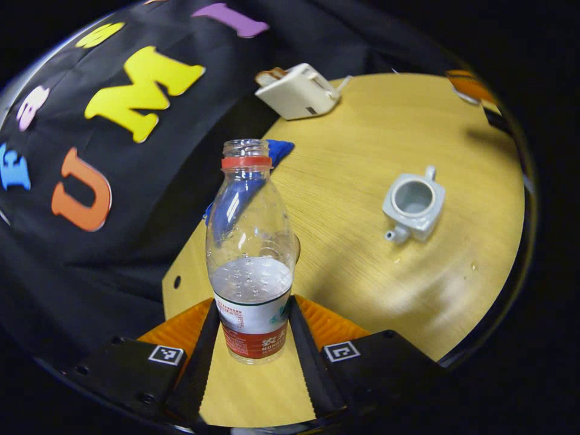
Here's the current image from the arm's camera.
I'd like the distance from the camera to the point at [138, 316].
About 49.3 centimeters from the camera.
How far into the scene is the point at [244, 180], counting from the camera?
That's 10.2 centimeters.
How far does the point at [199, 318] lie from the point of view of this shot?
About 9.7 centimeters from the camera.
